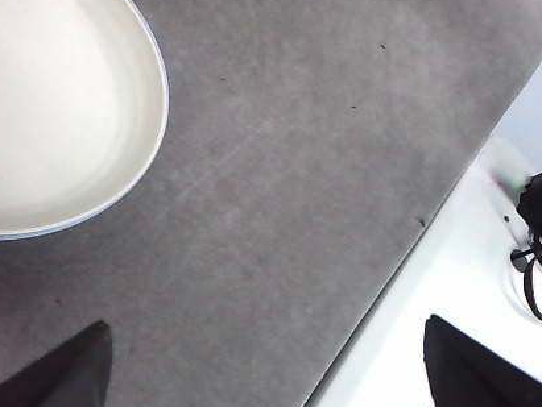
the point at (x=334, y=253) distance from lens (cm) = 42
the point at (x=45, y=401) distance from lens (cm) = 9
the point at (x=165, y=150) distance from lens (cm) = 38
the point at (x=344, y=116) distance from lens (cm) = 47
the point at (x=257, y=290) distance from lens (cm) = 38
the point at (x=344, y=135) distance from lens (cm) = 47
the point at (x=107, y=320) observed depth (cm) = 33
